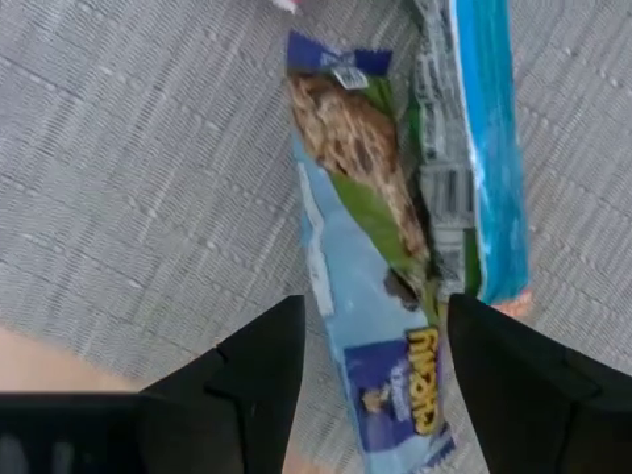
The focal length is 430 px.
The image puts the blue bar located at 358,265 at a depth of 12.5 cm.
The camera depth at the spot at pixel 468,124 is 11.5 cm.
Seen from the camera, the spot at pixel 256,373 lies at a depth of 6.6 cm.
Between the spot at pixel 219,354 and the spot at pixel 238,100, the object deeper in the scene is the spot at pixel 238,100.
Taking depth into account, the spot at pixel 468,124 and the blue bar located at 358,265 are 5.0 cm apart.
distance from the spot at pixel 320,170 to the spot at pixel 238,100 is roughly 3.8 cm
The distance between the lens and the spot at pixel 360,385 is 13.0 cm.
